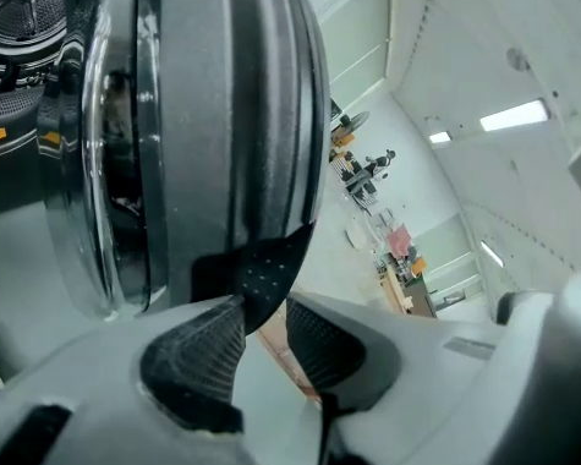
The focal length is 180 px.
pixel column 376, row 191 distance to camera: 4.88 metres.
depth of pixel column 366, row 249: 3.56 metres.
distance between pixel column 376, row 191 and pixel column 366, row 249: 2.14 metres.
nearer item, pixel column 358, row 55 vs pixel column 420, row 131: Pixel column 358, row 55.
sensor-to-pixel column 403, row 175 distance: 4.56 metres.
pixel column 361, row 147 distance from lens: 4.70 metres.
pixel column 412, row 163 distance from viewpoint: 4.41 metres.
